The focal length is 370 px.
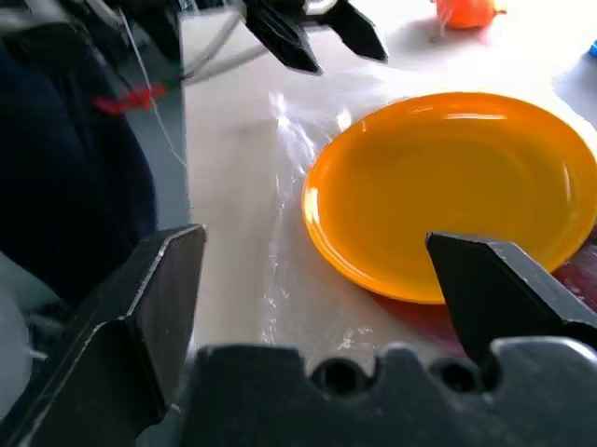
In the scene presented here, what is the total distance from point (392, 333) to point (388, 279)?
3.4 centimetres

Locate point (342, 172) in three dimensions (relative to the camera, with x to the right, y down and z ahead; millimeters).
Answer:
(42, -44, 318)

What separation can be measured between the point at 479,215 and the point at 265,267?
0.525 ft

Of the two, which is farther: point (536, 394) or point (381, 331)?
point (381, 331)

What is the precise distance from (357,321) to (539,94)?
301 millimetres

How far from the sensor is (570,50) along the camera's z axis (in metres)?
0.405

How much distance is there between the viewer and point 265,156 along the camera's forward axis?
375mm

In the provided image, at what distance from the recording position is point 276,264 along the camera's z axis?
27.7 centimetres

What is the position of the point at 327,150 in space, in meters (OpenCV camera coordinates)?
(0.030, -0.063, 0.321)

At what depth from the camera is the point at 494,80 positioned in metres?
0.386

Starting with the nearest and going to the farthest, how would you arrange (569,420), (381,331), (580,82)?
(569,420)
(381,331)
(580,82)

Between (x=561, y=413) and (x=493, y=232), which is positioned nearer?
(x=561, y=413)

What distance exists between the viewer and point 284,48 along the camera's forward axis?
29.4 centimetres

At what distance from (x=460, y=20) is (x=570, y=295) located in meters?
0.516

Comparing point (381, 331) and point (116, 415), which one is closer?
point (116, 415)

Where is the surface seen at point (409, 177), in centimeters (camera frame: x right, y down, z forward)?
(9.6, -3.8, 30.3)

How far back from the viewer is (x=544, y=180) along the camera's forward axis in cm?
25.8

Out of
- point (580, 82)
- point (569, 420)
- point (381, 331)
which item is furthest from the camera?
point (580, 82)

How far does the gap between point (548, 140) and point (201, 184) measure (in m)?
0.297

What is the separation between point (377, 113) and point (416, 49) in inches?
7.73

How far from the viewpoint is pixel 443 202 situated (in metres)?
0.278

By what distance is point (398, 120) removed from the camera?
12.94 inches

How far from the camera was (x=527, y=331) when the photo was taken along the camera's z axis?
0.065 metres
